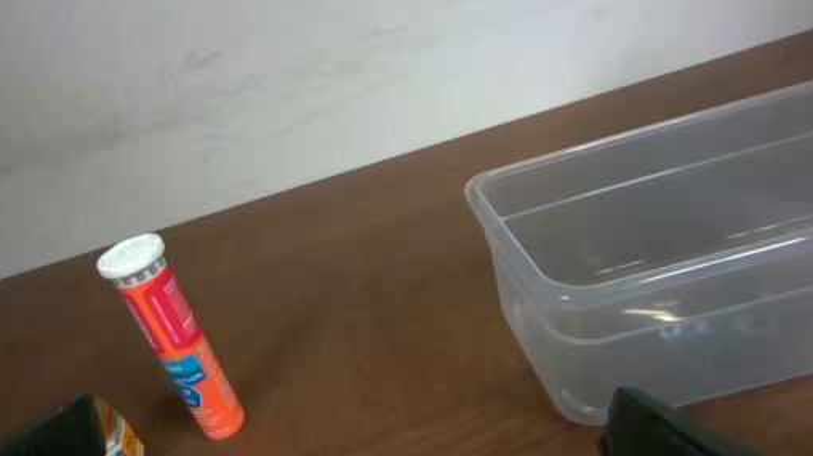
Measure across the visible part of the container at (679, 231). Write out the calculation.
Real size ≈ 15.6 cm
Edges: (665, 123), (737, 390)
Apparent size = √((737 − 665)² + (390 − 123)²) = 277 px
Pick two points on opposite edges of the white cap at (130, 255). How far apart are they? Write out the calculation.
Real size ≈ 3.3 cm
Edges: (100, 271), (162, 240)
Apparent size = √((162 − 100)² + (271 − 240)²) = 69 px
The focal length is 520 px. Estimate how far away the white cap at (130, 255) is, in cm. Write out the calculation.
Depth = focal length × real size ÷ apparent size = 520 × 3.3 ÷ 69 = 24.9 cm
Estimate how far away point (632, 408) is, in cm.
8.6
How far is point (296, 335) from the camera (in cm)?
39.5
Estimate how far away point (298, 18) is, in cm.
55.1
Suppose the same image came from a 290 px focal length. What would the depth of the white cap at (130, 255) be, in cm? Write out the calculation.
Depth = focal length × real size ÷ apparent size = 290 × 3.3 ÷ 69 = 13.9 cm
